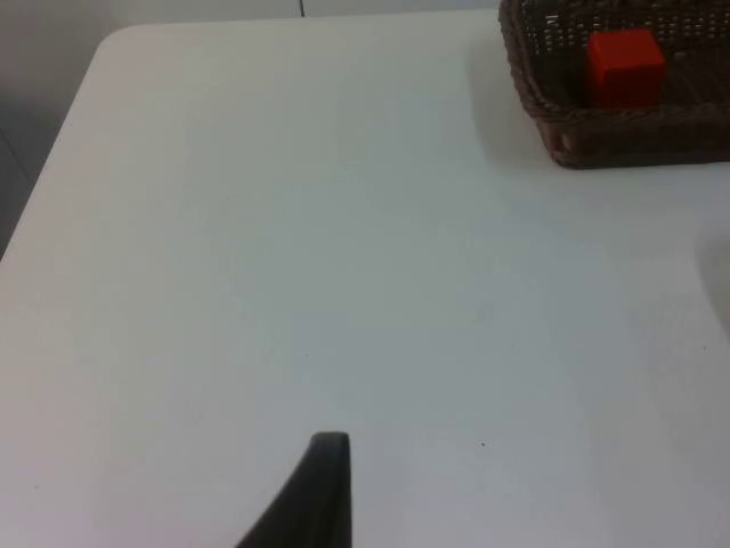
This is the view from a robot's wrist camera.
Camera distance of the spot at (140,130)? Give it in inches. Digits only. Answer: 25.3
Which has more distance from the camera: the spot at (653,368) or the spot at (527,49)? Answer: spot at (527,49)
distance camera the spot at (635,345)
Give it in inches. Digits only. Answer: 18.4
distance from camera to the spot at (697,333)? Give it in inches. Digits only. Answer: 18.6
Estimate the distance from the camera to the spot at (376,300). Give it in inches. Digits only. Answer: 19.8
